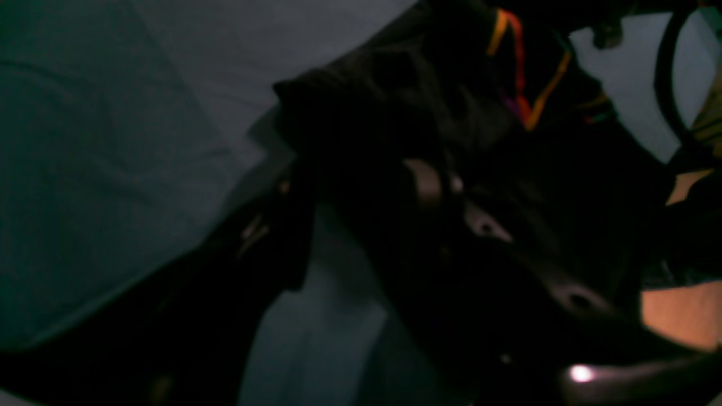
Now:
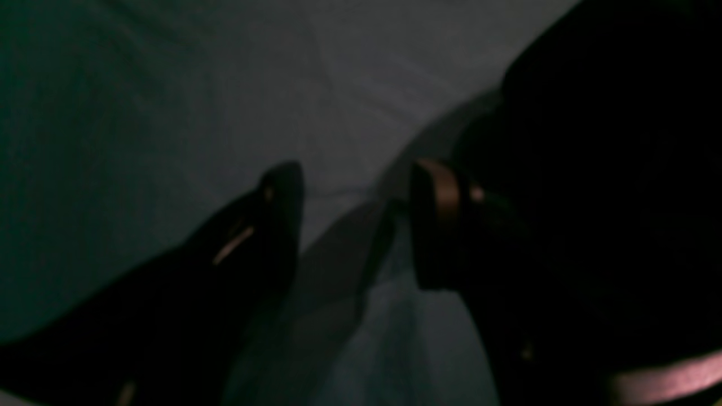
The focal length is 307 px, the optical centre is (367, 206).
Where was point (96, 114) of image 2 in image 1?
[26, 134]
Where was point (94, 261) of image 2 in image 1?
[28, 225]
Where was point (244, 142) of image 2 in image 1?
[128, 135]
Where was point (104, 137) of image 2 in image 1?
[32, 147]
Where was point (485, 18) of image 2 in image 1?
[287, 38]
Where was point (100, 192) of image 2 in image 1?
[30, 181]
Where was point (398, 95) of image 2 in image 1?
[234, 90]
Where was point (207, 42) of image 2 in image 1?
[96, 83]
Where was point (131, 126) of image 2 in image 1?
[49, 138]
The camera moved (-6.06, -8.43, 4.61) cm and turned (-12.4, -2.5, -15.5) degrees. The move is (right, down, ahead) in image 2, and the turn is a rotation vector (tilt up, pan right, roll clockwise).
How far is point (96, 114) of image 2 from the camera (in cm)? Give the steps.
In image 1: (26, 134)
Lens distortion: too large to triangulate
Depth by eye ≈ 10.0 cm
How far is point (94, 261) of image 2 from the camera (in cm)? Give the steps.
In image 1: (28, 225)
Lens distortion: too large to triangulate
Depth by eye ≈ 10.1 cm
